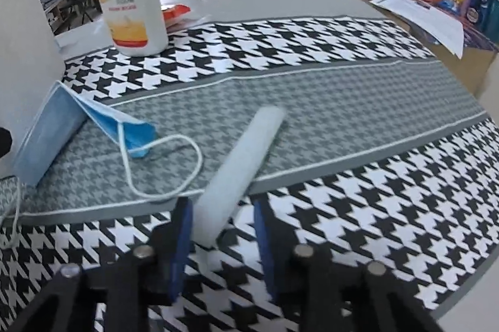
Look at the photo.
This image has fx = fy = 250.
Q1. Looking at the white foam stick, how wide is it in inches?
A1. Around 0.8 inches across.

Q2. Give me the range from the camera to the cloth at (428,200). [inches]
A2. That's 5.1 inches.

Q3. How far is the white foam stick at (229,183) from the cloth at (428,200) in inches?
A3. Close to 5.7 inches.

